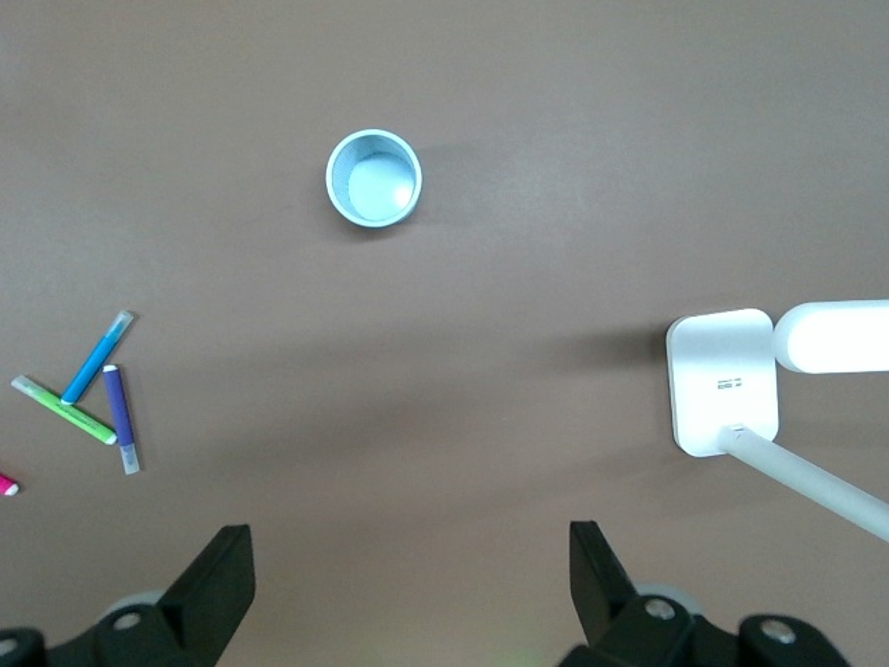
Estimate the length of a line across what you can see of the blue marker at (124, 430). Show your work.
Real span: about 13.4 cm
Endpoints: (109, 364), (134, 473)
Span in the image = sqrt((134 - 109)^2 + (473 - 364)^2) = 112 px
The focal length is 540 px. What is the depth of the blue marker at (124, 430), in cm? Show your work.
Distance = focal length * real span / span in the image = 540 * 13.4 / 112 = 64.6 cm
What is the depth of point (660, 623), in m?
0.099
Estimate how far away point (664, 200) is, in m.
0.607
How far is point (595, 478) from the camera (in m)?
0.653
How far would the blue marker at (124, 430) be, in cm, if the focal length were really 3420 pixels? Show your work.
Distance = focal length * real span / span in the image = 3420 * 13.4 / 112 = 409.2 cm
